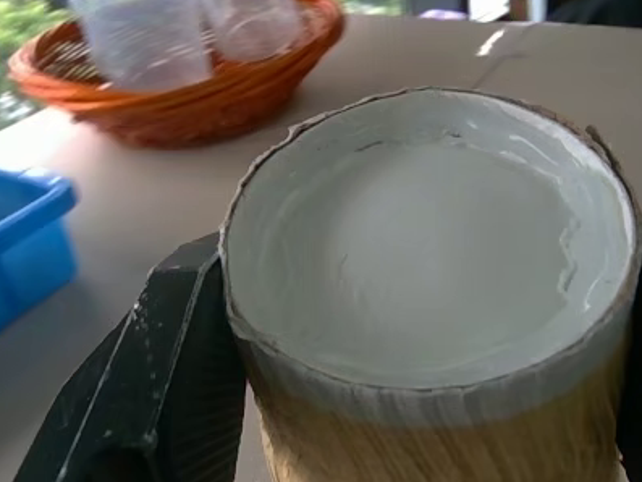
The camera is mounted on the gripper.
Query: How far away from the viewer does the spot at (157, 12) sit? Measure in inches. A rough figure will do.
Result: 18 inches.
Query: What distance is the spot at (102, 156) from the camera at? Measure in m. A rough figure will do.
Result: 0.53 metres.
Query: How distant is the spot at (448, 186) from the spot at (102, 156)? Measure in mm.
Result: 492 millimetres.
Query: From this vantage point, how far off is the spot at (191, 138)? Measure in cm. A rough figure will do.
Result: 50 centimetres.
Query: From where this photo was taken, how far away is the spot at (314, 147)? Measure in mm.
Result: 95 millimetres.
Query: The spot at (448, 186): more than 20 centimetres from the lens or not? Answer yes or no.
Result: No.
